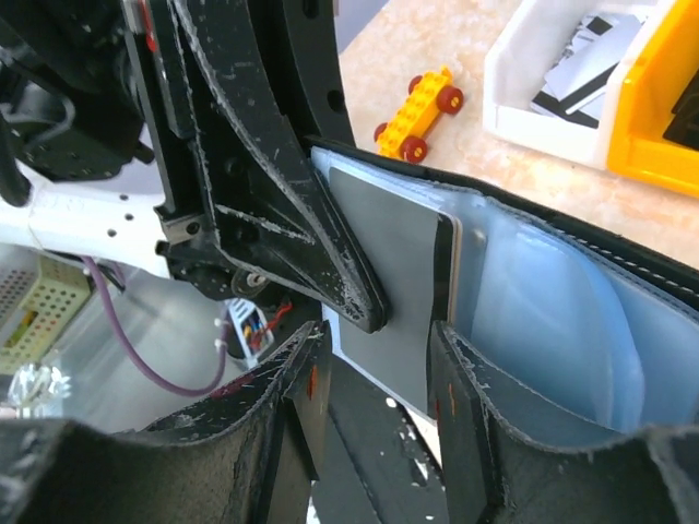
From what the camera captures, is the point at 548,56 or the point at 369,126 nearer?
the point at 548,56

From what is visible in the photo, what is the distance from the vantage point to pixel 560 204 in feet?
1.255

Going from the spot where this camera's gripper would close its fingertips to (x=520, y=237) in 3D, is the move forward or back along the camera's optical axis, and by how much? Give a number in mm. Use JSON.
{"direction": "back", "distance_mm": 33}

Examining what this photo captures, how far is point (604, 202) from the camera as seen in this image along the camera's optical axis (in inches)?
14.19

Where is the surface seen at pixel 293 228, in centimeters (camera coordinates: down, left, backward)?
(-1.2, 2.0, -17.4)

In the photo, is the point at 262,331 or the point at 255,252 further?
the point at 262,331

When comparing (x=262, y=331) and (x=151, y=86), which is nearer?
(x=151, y=86)

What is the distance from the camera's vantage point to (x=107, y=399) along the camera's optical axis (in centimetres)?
67.9

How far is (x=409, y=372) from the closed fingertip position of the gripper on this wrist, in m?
0.028

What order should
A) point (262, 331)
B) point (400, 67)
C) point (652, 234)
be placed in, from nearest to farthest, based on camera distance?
point (652, 234), point (262, 331), point (400, 67)

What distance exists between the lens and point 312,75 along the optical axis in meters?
0.169

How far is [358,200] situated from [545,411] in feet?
0.305

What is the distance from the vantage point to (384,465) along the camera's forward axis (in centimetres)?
39.0

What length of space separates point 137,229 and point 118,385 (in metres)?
0.351

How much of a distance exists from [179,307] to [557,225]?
616 mm

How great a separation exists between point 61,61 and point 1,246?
0.640m

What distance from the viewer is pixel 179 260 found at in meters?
0.423

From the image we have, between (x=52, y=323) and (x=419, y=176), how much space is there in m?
0.842

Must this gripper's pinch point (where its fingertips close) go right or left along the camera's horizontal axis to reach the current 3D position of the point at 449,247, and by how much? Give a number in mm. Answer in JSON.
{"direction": "right", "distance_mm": 18}

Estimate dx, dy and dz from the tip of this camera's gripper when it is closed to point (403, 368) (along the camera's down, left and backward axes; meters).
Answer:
(0.016, -0.010, -0.019)

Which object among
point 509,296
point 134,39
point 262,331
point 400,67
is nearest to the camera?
point 509,296

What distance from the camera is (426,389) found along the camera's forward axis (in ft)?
0.533

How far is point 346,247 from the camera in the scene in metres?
0.159

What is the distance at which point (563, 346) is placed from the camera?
0.366 feet

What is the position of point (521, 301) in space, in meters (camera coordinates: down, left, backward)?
(0.010, -0.045, -0.120)

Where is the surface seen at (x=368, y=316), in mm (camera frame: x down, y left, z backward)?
(18, -7, -160)

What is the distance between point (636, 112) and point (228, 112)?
291 millimetres
